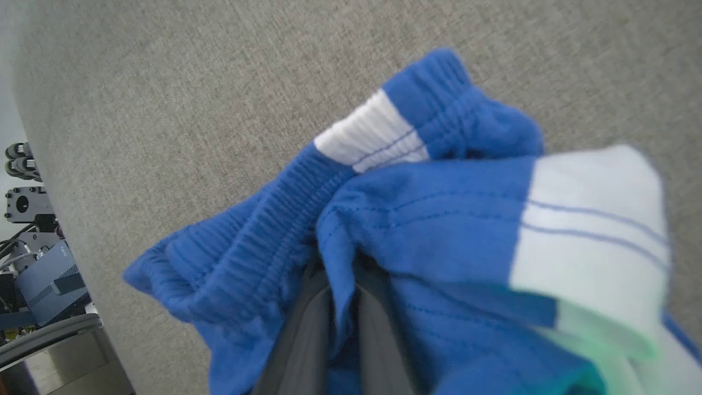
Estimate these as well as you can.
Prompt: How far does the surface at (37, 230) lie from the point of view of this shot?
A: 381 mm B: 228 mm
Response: A

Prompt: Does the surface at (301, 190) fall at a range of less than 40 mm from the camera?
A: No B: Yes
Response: A

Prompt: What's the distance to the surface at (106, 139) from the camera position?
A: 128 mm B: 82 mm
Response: A

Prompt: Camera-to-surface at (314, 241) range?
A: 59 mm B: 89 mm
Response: B

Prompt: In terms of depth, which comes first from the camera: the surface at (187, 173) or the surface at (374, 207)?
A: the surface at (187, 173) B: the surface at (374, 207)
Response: B

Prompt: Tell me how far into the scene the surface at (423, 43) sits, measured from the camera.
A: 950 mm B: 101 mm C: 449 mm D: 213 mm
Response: B

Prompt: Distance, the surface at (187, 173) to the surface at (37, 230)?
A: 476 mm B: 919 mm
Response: A

